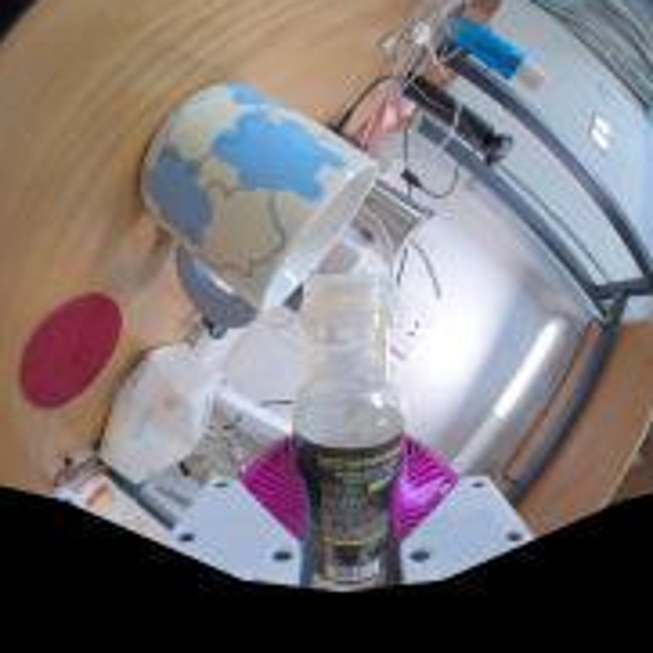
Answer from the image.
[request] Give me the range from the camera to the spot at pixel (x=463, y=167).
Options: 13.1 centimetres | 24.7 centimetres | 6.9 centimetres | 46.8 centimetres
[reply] 46.8 centimetres
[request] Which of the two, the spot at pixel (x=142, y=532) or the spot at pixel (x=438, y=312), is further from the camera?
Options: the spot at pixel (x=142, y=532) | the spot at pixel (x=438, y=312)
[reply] the spot at pixel (x=438, y=312)
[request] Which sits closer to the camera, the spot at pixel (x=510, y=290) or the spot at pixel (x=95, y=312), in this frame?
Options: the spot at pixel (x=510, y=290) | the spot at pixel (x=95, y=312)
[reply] the spot at pixel (x=95, y=312)
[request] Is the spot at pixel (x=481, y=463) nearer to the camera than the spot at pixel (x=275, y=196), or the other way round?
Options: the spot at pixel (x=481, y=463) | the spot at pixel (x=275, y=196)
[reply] the spot at pixel (x=275, y=196)
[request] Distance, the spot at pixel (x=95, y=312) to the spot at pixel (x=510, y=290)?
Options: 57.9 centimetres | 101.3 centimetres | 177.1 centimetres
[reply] 57.9 centimetres
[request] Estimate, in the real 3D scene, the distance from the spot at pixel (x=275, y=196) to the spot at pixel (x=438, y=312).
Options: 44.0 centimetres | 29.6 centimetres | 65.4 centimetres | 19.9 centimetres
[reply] 44.0 centimetres
